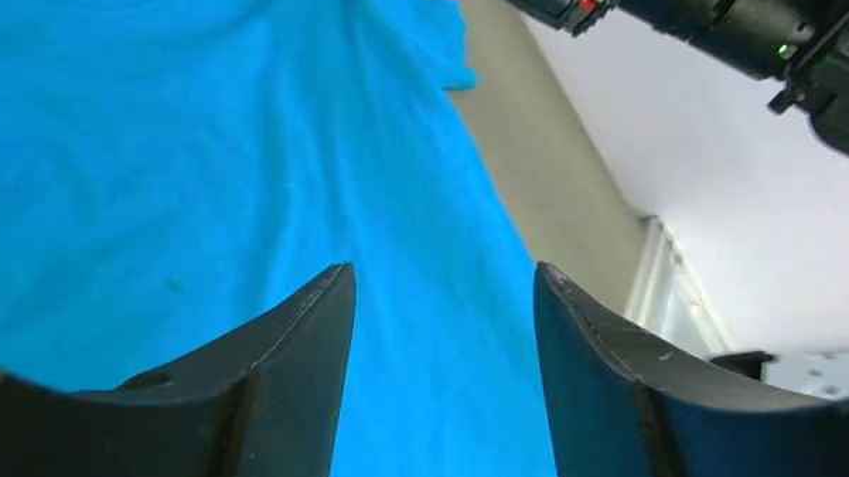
The gap between the jaw tips and the blue cloth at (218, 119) is about 22.1 cm.
